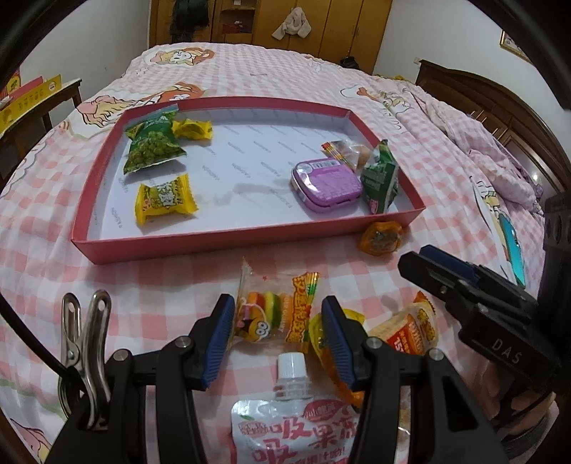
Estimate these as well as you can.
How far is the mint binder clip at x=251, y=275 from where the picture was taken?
Mint binder clip not visible
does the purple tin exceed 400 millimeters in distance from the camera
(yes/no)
No
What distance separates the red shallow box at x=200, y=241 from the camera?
About 118 millimeters
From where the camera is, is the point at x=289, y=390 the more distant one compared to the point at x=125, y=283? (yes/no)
No
